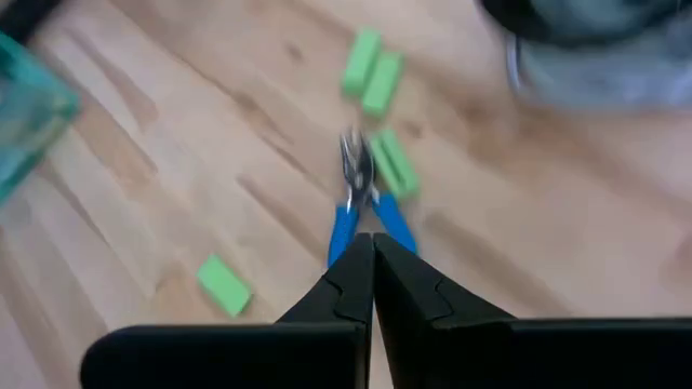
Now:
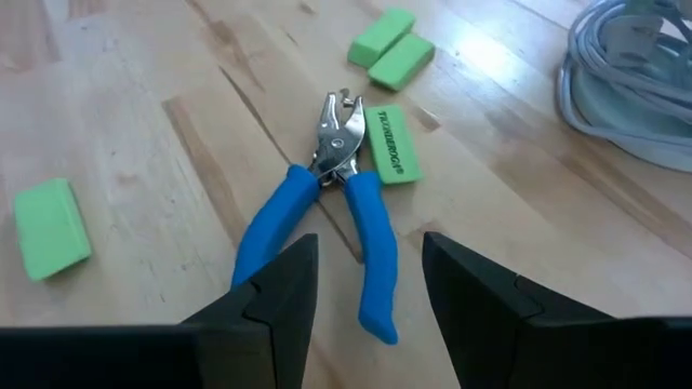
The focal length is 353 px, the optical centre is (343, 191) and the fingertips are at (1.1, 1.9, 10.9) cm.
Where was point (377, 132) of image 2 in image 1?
[381, 158]
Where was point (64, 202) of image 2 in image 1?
[223, 267]
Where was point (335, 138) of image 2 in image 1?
[356, 175]
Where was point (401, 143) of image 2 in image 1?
[399, 160]
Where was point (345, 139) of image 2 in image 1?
[363, 174]
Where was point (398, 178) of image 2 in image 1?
[404, 191]
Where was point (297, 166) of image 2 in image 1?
[341, 204]
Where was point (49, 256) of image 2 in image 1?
[235, 300]
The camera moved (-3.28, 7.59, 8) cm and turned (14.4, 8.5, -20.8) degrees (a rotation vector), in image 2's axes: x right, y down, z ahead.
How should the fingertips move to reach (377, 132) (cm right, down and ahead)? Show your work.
In image 1: (381, 158)
Lens distortion: small
Corrected for the turn = (381, 158) rotated by (-14.4, -8.5, 20.8) degrees = (323, 252)
Disparity in y = 252 - 132 = 120 px
Pixels from centre = 252 - 191 = 61 px
Depth = (focal length · move down - pixels from centre · move ahead) / disparity = (353 · 7.59 - 61 · 8) / 120 = (2679.27 - 488) / 120 = 2191.27 / 120 = 18.3 cm
Right of the camera = (x - centre x) · depth / focal length = (377 - 343) · 18.3 / 353 = 1.8 cm
Down from the camera = (y - centre y) · depth / focal length = (132 - 191) · 18.3 / 353 = -3.1 cm
From the fingertips = (right, down, depth) - fingertips = (1.8, -3.1, 18.3) - (1.1, 1.9, 10.9) = (0.7, -5.0, 7.4) cm
Between the fingers? no
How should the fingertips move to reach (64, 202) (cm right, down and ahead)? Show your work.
In image 1: (223, 267)
Lens distortion: small
Corrected for the turn = (223, 267) rotated by (-14.4, -8.5, 20.8) degrees = (109, 307)
Disparity in y = 307 - 202 = 105 px
Pixels from centre = 307 - 191 = 116 px
Depth = (focal length · move down - pixels from centre · move ahead) / disparity = (353 · 7.59 - 116 · 8) / 105 = (2679.27 - 928) / 105 = 1751.27 / 105 = 16.7 cm
Right of the camera ≈ -13.4 cm
Down from the camera ≈ 0.5 cm
From the fingertips = (right, down, depth) - fingertips = (-13.4, 0.5, 16.7) - (1.1, 1.9, 10.9) = (-14.5, -1.4, 5.8) cm
Between the fingers? no
